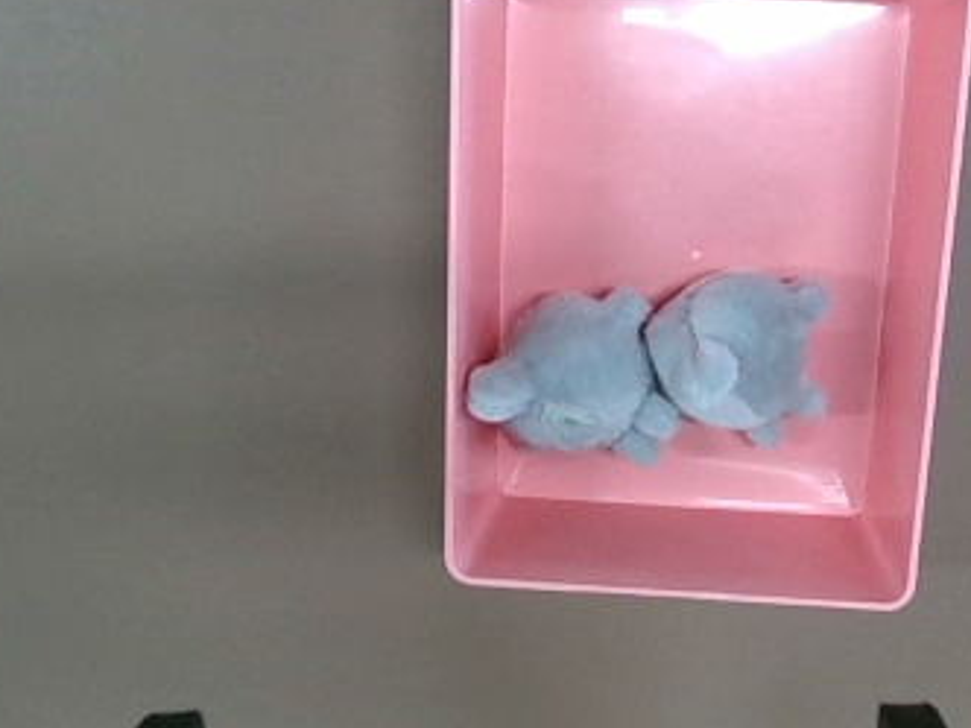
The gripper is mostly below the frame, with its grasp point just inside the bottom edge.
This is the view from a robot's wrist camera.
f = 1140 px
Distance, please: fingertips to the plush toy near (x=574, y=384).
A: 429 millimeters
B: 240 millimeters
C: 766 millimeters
A

